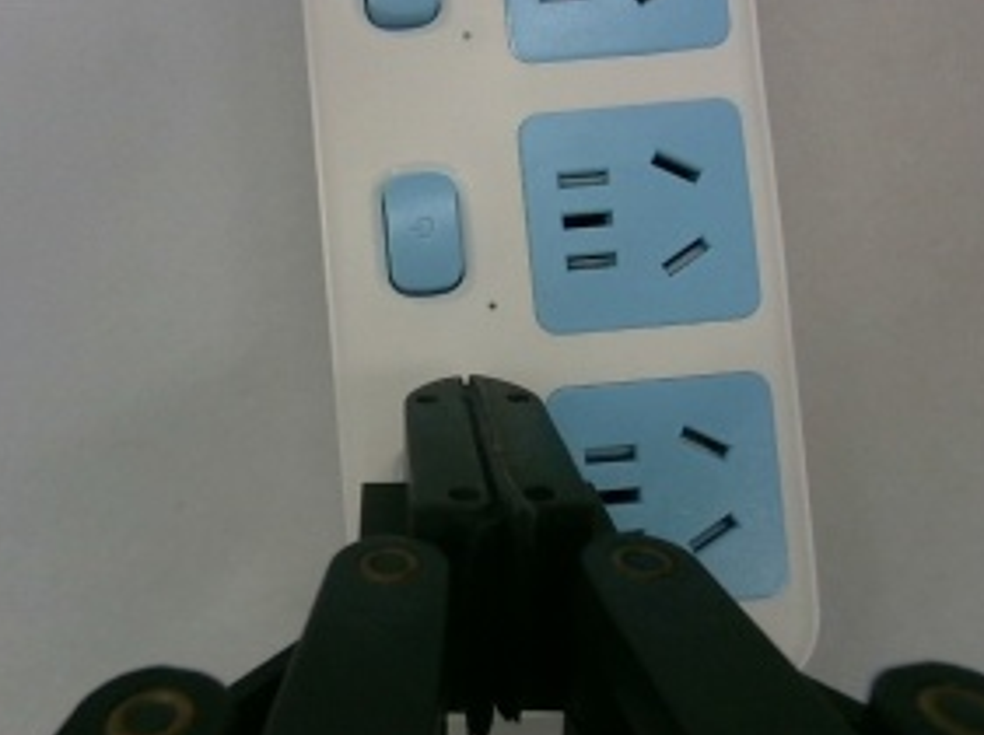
Query: Roughly how far is the power strip seen at (572, 232) from the blue switch seen at (421, 232) in the actual scene?
Result: 23 mm.
Query: how long is the blue switch
Result: 18 mm.
Query: Teleop here, how wide is the blue switch so I can set the jaws?
Result: 11 mm.
Query: Looking at this photo, what's the depth of the power strip?
Result: 117 mm.
